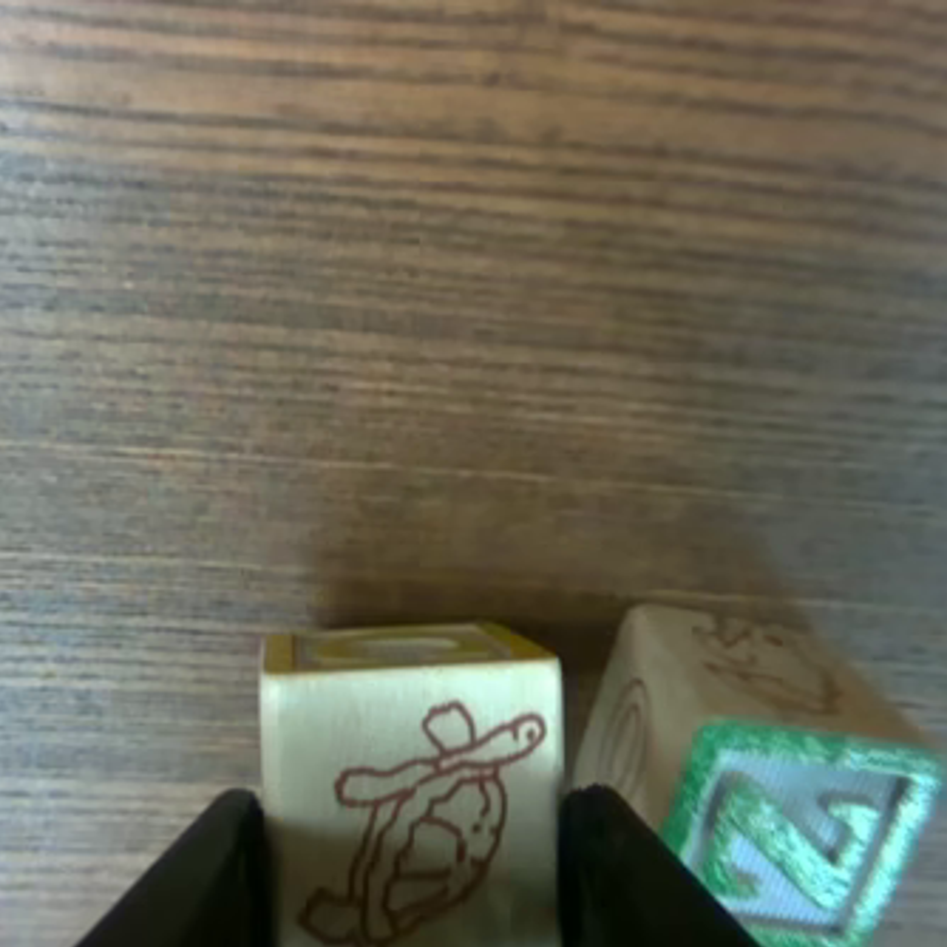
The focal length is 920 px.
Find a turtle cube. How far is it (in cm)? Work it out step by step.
Position in the image: (409, 710)
Edge pixels: (263, 808), (558, 797)
Size in the image = √((558 − 263)² + (808 − 797)²) = 295 px
Physical size ≈ 2.9 cm
Depth = focal length × physical size / size in the image = 920 × 2.9 / 295 = 9.0 cm
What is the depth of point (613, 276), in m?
0.113
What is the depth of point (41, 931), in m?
0.140
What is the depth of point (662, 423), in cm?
11.9
